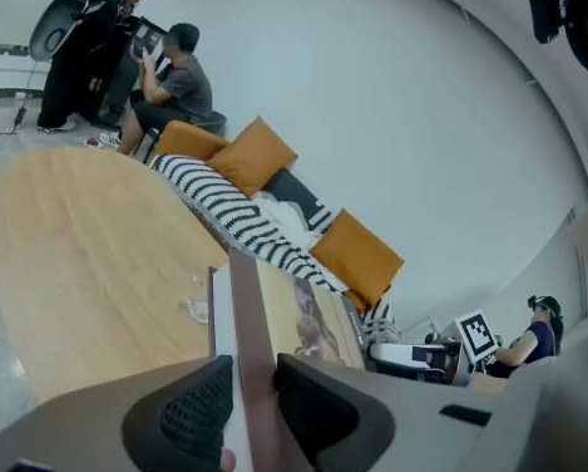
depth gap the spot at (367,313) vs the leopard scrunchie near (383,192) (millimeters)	Not found
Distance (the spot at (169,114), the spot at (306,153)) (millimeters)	972
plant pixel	No plant in view
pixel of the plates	Plates not found
